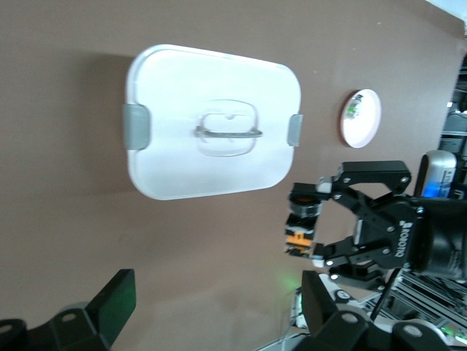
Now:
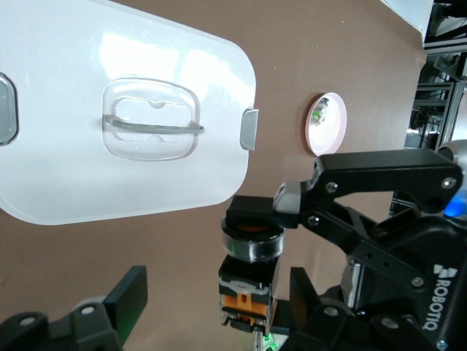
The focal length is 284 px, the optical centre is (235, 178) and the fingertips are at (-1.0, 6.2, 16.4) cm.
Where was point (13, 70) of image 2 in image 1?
[149, 102]
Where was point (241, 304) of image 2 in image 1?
[296, 240]
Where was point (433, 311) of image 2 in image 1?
[400, 246]
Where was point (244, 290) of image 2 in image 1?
[300, 231]
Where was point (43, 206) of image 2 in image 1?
[161, 187]
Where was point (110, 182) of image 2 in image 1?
[199, 171]
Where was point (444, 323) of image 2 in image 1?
[406, 253]
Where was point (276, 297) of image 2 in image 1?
[315, 239]
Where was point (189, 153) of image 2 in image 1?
[250, 150]
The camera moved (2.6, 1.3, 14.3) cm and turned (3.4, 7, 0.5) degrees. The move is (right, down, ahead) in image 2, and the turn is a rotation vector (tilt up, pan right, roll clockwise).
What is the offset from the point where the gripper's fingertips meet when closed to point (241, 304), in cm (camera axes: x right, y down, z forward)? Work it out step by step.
In image 1: (296, 240)
Lens distortion: small
With the camera's turn undone = (296, 240) rotated by (-3.4, -7, -0.5) degrees = (262, 256)
Shift in y = 256 − 304 = -48 px
Pixels from centre = 256 − 178 = 78 px
Depth = (focal length × move down − pixels from centre × move ahead) ÷ shift = (284 × 1.3 − 78 × 14.3) ÷ (-48) = (369.2 − 1115.4) ÷ (-48) = -746.2 ÷ (-48) = 15.5 cm
Right of the camera = (x − centre x) × depth ÷ focal length = (241 − 235) × 15.5 ÷ 284 = 0.3 cm
Down from the camera = (y − centre y) × depth ÷ focal length = (304 − 178) × 15.5 ÷ 284 = 6.9 cm
From the fingertips = (right, down, depth) − fingertips = (0.3, 6.9, 15.5) − (-1.0, 6.2, 16.4) = (1.3, 0.7, -0.9) cm
Between the fingers? yes
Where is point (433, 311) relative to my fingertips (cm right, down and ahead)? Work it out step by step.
In image 1: (400, 246)
Lens distortion: small
With the camera's turn undone = (400, 246) rotated by (-3.4, -7, -0.5) degrees = (359, 258)
Shift in x = 359 − 433 = -74 px
Pixels from centre = 359 − 235 = 124 px
Depth = (focal length × move right − pixels from centre × move ahead) ÷ shift = (284 × 2.6 − 124 × 14.3) ÷ (-74) = (738.4 − 1773.2) ÷ (-74) = -1034.8 ÷ (-74) = 14.0 cm
Right of the camera = (x − centre x) × depth ÷ focal length = (433 − 235) × 14.0 ÷ 284 = 9.8 cm
Down from the camera = (y − centre y) × depth ÷ focal length = (311 − 178) × 14.0 ÷ 284 = 6.6 cm
From the fingertips = (right, down, depth) − fingertips = (9.8, 6.6, 14.0) − (-1.0, 6.2, 16.4) = (10.8, 0.4, -2.4) cm
Between the fingers? no
